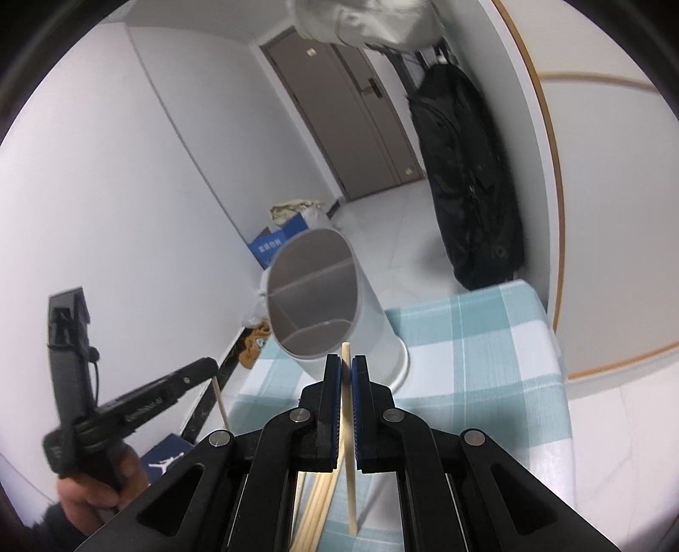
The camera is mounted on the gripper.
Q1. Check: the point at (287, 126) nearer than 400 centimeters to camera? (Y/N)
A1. Y

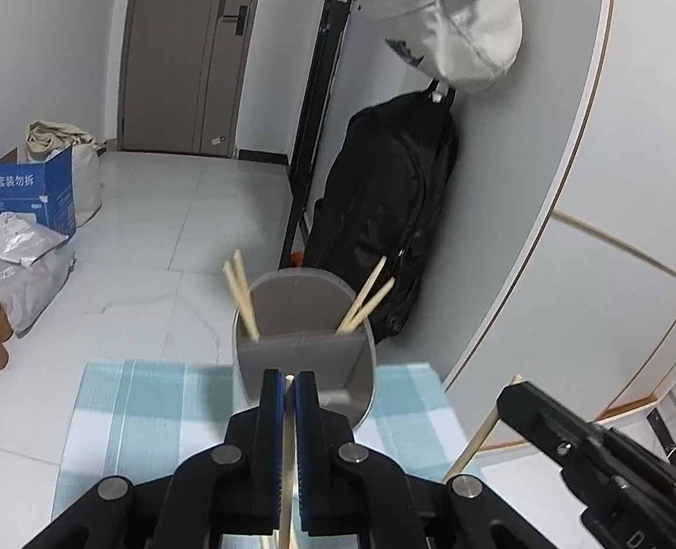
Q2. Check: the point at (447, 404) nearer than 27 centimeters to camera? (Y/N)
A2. N

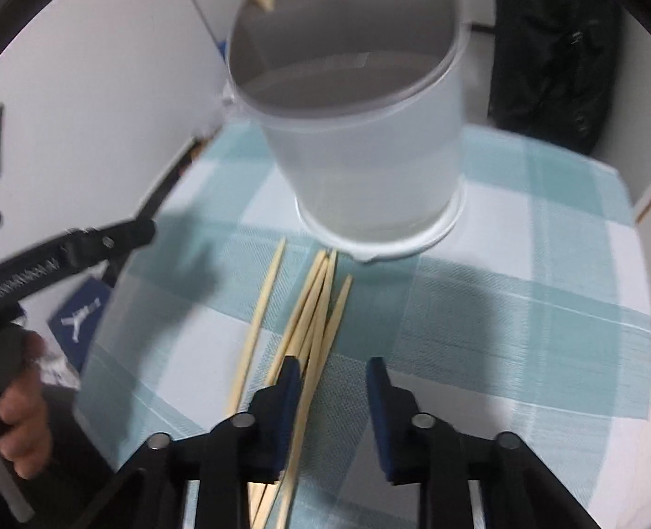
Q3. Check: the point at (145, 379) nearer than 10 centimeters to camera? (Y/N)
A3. N

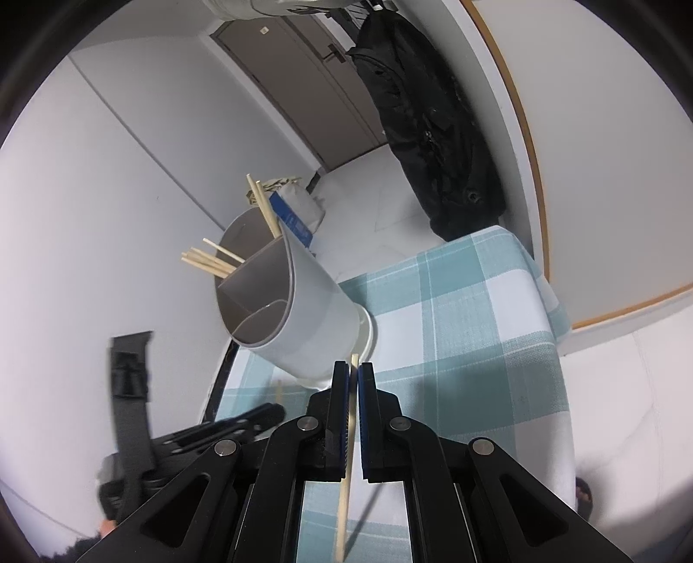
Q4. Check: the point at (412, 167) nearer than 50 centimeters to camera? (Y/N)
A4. Y

